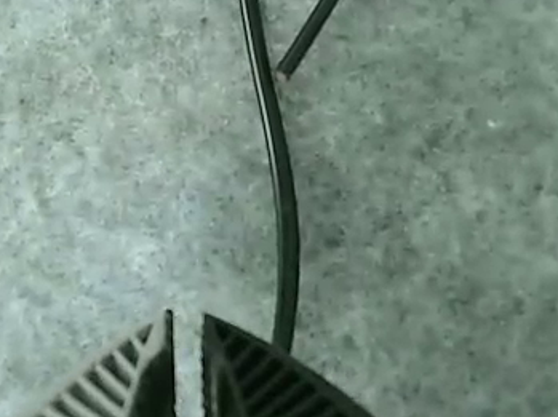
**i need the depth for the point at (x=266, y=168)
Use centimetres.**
14.4 cm

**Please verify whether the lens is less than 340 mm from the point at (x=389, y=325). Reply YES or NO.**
YES

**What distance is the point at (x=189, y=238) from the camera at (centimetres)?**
14.4 cm

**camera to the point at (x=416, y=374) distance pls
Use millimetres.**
141 mm

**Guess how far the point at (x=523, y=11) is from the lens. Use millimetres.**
141 mm

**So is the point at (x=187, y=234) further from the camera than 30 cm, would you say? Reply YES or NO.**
NO

